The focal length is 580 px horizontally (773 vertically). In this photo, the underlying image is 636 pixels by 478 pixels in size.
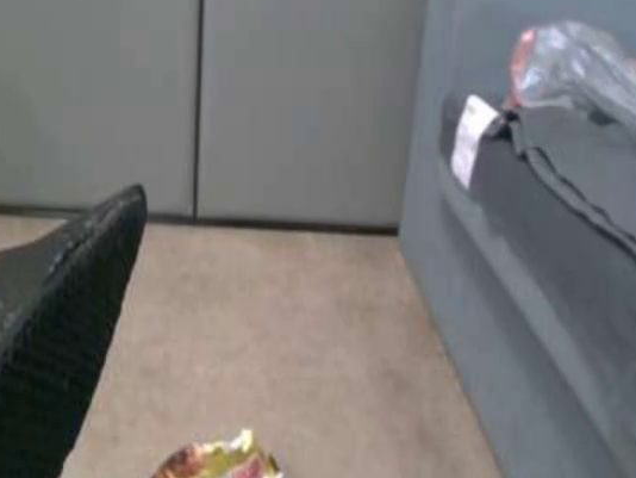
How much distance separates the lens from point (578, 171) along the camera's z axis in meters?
0.622

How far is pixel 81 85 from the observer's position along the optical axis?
1.110 metres

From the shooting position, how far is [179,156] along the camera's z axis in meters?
1.185

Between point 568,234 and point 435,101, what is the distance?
457 millimetres

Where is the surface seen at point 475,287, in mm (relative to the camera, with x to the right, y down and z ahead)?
(219, 50, 800)

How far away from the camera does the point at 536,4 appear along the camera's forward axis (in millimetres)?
968

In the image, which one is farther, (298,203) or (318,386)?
(298,203)

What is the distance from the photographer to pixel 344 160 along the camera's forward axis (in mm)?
1235

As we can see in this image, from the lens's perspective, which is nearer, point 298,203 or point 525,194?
point 525,194

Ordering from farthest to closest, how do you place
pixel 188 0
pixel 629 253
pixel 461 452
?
pixel 188 0
pixel 461 452
pixel 629 253

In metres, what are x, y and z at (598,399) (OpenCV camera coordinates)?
(0.263, 0.113, 0.539)

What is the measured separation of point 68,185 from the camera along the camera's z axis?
3.864ft

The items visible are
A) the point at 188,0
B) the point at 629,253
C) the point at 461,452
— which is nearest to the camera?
the point at 629,253

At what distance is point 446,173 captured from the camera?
34.03 inches

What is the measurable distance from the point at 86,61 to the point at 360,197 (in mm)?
579

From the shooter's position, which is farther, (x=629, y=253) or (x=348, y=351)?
(x=348, y=351)

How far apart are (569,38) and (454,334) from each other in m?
0.362

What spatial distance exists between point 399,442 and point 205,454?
0.267m

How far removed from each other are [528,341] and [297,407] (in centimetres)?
33.2

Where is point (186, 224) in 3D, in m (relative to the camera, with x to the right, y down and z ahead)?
(-0.261, -0.023, 1.188)

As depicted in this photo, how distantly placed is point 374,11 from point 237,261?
450 mm

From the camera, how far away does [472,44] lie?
0.975m

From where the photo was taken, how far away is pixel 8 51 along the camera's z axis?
1.070m
